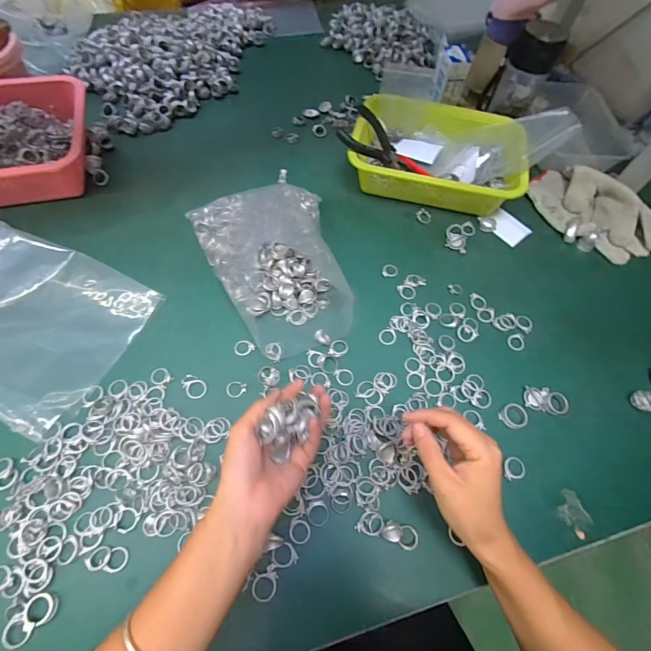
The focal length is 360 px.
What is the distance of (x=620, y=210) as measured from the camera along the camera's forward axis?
0.584 metres

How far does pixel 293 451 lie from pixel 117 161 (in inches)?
22.73

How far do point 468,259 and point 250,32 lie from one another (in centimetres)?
71.4

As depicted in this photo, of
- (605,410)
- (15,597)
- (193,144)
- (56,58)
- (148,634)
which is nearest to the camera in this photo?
(148,634)

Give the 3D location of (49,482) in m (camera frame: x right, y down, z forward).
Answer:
(-0.288, 0.163, 0.376)

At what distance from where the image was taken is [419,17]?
0.871 metres

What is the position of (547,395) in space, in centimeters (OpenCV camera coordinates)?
(26.9, 8.6, 43.9)

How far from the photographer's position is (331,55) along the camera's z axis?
81.2 cm

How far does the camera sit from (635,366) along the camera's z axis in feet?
1.552

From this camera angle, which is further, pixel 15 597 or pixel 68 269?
pixel 68 269

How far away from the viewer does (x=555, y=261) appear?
55.9 centimetres

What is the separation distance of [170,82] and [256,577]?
2.618 feet

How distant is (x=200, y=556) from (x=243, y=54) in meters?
0.905

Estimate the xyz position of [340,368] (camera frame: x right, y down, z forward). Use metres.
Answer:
(0.019, 0.054, 0.453)

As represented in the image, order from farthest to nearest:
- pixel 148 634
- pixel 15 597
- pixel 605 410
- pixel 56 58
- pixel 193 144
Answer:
pixel 56 58 → pixel 193 144 → pixel 605 410 → pixel 15 597 → pixel 148 634

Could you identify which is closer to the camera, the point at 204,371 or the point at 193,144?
the point at 204,371

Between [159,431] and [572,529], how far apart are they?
0.452 metres

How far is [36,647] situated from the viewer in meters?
0.320

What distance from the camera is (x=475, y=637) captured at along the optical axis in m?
0.460

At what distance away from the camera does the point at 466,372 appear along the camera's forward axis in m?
0.455

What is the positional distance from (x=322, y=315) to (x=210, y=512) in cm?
26.9

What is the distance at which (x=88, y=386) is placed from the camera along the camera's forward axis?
16.89 inches

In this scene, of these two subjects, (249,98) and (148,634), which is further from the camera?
(249,98)
